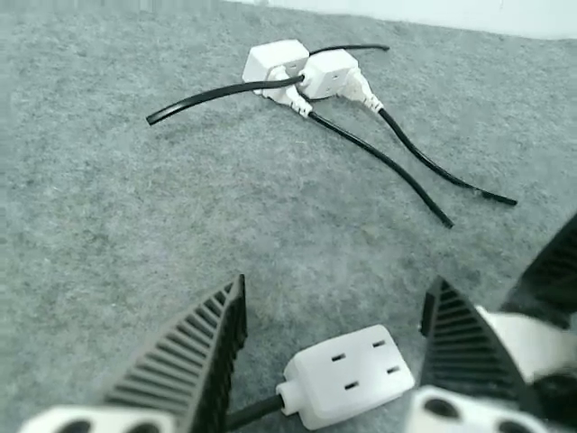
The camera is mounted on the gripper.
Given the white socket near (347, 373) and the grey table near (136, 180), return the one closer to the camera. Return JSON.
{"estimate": "white socket"}

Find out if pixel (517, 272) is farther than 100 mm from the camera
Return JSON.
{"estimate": true}

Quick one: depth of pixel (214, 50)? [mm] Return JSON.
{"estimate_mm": 335}

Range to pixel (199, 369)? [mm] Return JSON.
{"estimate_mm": 85}

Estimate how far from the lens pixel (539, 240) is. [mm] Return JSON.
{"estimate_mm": 290}

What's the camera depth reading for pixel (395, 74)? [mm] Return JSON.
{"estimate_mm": 392}

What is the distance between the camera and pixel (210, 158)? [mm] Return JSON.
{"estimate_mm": 255}

